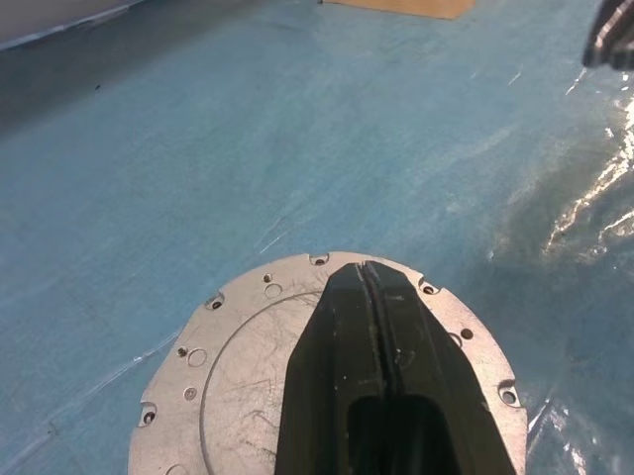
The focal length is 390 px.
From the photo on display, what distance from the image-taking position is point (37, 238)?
0.211m

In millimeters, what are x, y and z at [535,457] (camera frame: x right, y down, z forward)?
(65, 64, 115)

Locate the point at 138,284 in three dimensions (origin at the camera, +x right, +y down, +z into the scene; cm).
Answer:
(-8.3, 2.0, 18.0)

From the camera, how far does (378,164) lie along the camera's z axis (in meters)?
0.217

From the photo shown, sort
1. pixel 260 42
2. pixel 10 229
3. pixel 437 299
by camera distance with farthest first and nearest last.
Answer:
pixel 260 42, pixel 10 229, pixel 437 299

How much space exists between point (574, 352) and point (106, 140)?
0.981 feet

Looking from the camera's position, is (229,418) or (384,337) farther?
(229,418)

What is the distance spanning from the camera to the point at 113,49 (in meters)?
0.401

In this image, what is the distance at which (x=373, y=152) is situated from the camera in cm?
22.5

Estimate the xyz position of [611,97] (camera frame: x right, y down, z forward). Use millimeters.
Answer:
(180, -89, 236)

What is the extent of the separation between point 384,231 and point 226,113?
0.531ft

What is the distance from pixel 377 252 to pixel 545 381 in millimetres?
79

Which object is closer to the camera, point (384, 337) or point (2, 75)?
point (384, 337)

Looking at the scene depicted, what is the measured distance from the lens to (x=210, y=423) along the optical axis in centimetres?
9.8

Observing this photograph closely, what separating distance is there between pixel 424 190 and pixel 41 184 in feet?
0.778

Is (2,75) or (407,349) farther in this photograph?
(2,75)

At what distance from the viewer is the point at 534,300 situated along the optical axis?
149 millimetres

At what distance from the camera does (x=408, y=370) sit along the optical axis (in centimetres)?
6.1

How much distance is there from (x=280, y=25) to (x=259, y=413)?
0.387m

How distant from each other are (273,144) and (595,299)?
0.184m

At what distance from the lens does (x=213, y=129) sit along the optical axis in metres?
0.266

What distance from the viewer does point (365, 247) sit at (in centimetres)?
17.8

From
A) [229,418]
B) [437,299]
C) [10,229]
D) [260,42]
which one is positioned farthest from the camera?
[260,42]
